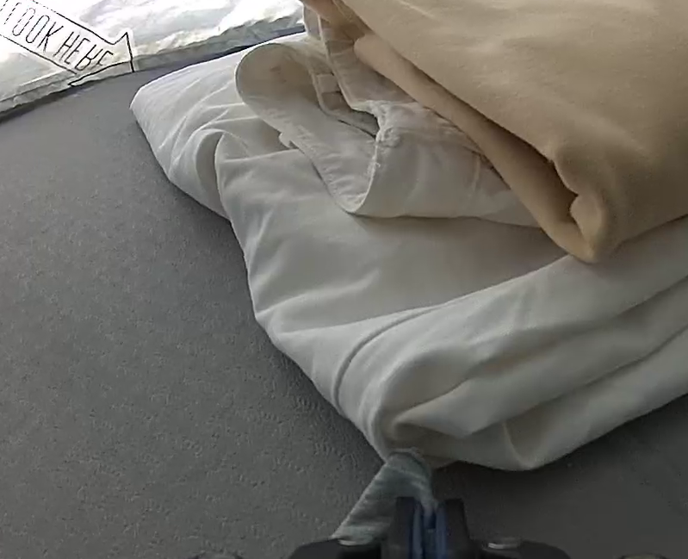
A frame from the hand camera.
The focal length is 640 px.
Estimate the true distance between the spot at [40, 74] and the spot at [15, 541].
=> 40.4 centimeters
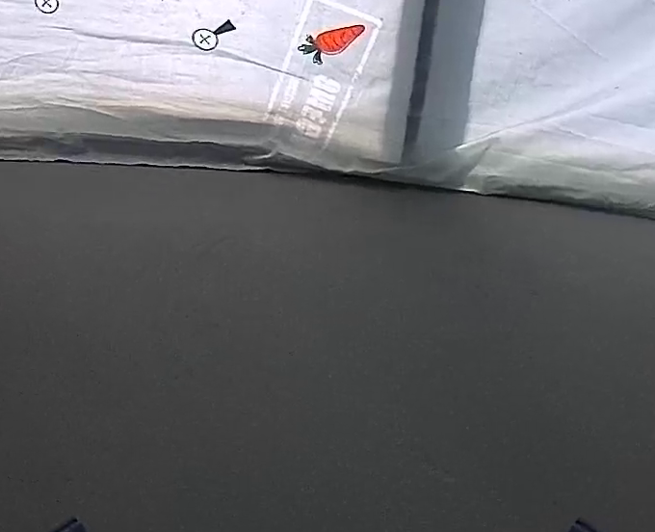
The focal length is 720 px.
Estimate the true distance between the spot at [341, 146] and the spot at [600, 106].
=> 30.0 centimeters
